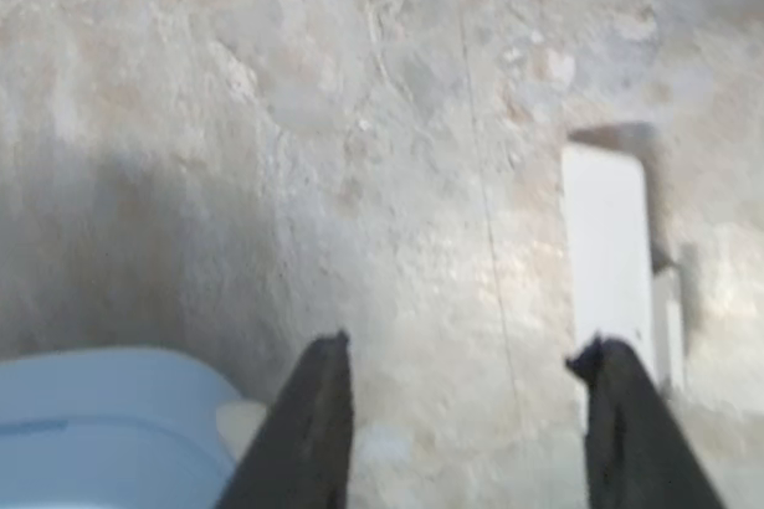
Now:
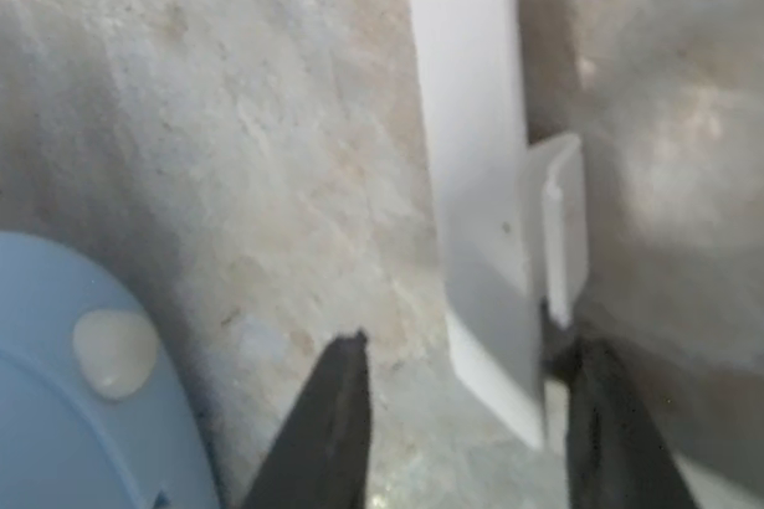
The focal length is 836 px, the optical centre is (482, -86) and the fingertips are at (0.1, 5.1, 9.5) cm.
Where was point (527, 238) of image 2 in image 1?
[654, 340]
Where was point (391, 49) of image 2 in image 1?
[538, 212]
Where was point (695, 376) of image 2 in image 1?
[740, 423]
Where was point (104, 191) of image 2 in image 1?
[242, 329]
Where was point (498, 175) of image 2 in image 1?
[634, 298]
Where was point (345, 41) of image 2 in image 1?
[501, 207]
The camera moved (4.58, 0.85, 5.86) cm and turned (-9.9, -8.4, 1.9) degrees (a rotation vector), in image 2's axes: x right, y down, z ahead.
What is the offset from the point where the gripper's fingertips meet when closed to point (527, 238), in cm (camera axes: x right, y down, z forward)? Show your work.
Match in image 1: (654, 340)
Lens distortion: small
With the camera's turn undone = (654, 340) rotated by (9.9, 8.4, -1.9) degrees = (782, 177)
Disparity in x = 782 − 527 = 255 px
Pixels from centre = 782 − 482 = 300 px
Depth = (focal length × move right − pixels from centre × move ahead) ÷ disparity = (836 × 4.58 − 300 × 5.86) ÷ 255 = (3828.88 − 1758) ÷ 255 = 2070.88 ÷ 255 = 8.1 cm
Right of the camera ≈ 0.4 cm
Down from the camera ≈ 2.9 cm
Offset = (right, down, depth) − fingertips = (0.4, 2.9, 8.1) − (0.1, 5.1, 9.5) = (0.3, -2.2, -1.4) cm
Between the fingers? no
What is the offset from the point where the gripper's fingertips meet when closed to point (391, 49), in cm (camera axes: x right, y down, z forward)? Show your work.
Match in image 1: (538, 212)
Lens distortion: small
With the camera's turn undone = (538, 212) rotated by (9.9, 8.4, -1.9) degrees = (666, 58)
Disparity in x = 666 − 391 = 275 px
Pixels from centre = 666 − 482 = 184 px
Depth = (focal length × move right − pixels from centre × move ahead) ÷ disparity = (836 × 4.58 − 184 × 5.86) ÷ 275 = (3828.88 − 1078.24) ÷ 275 = 2750.64 ÷ 275 = 10.0 cm
Right of the camera = (x − centre x) × depth ÷ focal length = (391 − 482) × 10.0 ÷ 836 = -1.1 cm
Down from the camera = (y − centre y) × depth ÷ focal length = (49 − (-86)) × 10.0 ÷ 836 = 1.6 cm
Offset = (right, down, depth) − fingertips = (-1.1, 1.6, 10.0) − (0.1, 5.1, 9.5) = (-1.2, -3.5, 0.5) cm
Between the fingers? no
